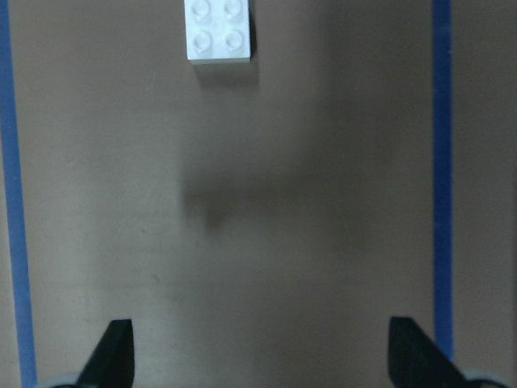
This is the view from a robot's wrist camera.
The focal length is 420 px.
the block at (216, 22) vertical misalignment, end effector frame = up: 5.0 in
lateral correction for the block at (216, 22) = left
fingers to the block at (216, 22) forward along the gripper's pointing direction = 2.5 in
